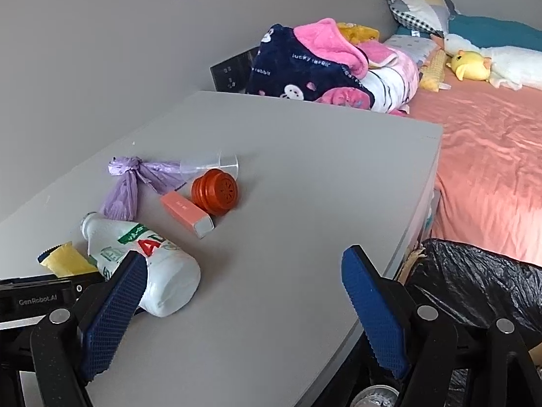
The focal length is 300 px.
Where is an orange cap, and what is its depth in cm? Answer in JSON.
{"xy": [215, 191], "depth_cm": 27.5}
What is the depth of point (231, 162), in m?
0.362
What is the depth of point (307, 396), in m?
0.148
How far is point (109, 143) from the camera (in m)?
0.524
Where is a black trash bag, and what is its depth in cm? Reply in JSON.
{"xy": [479, 286], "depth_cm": 26.3}
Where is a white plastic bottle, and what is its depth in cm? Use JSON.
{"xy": [174, 273], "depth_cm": 20.0}
